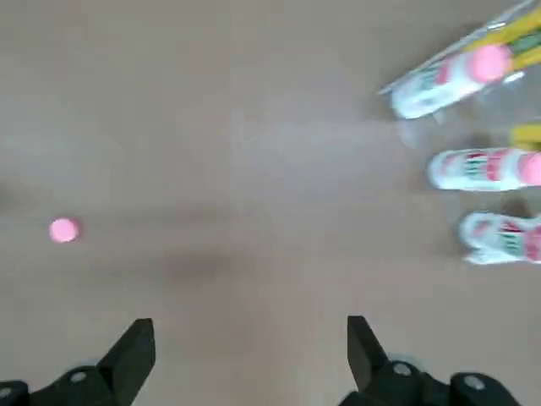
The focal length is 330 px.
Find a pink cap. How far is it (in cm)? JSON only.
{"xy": [64, 229], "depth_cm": 54.5}
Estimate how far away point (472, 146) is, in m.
0.570
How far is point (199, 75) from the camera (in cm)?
53.7
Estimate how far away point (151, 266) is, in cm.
56.6
